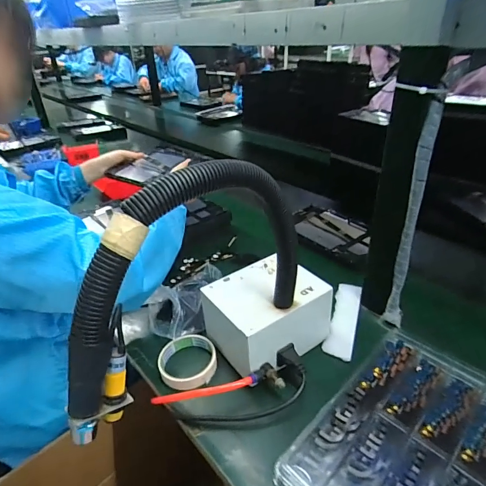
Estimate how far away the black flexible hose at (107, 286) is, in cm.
35.2
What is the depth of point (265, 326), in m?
0.500
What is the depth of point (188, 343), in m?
0.525
